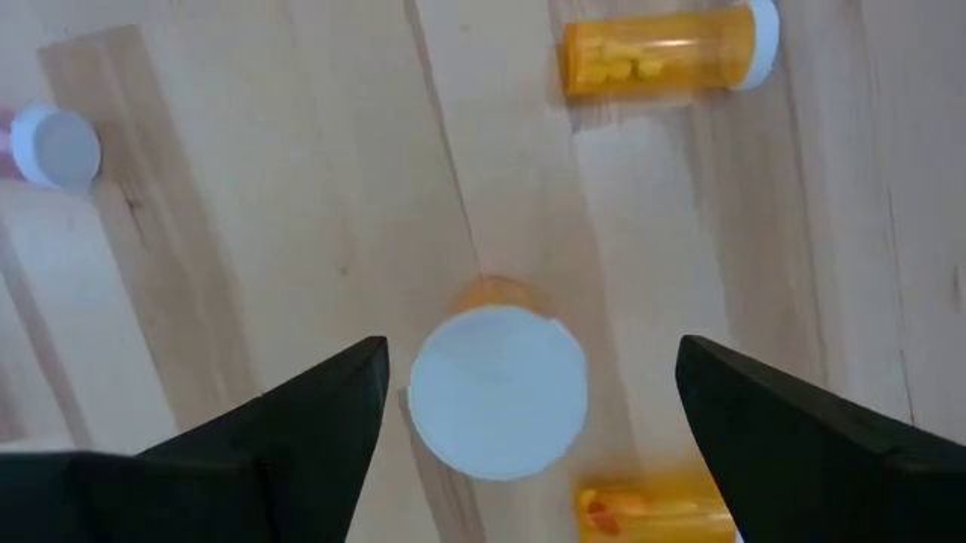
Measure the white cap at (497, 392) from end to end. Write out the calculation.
True size ≈ 4.4 cm
Edges: (446, 464), (551, 318)
Apparent size = √((551 − 446)² + (464 − 318)²) = 180 px
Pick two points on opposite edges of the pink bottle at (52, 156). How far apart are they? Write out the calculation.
True size ≈ 2.6 cm
Edges: (46, 187), (62, 109)
Apparent size = √((62 − 46)² + (187 − 109)²) = 80 px
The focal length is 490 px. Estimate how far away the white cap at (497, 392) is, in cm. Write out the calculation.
Distance = focal length × true size / apparent size = 490 × 4.4 / 180 = 12.0 cm
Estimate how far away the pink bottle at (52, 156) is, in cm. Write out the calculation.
Distance = focal length × true size / apparent size = 490 × 2.6 / 80 = 15.9 cm
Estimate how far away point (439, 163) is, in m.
0.17
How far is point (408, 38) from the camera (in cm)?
16.7
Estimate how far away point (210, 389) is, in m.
0.19
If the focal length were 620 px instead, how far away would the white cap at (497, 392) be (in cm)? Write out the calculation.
Distance = focal length × true size / apparent size = 620 × 4.4 / 180 = 15.2 cm
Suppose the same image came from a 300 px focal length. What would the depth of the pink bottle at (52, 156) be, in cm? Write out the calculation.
Distance = focal length × true size / apparent size = 300 × 2.6 / 80 = 9.8 cm
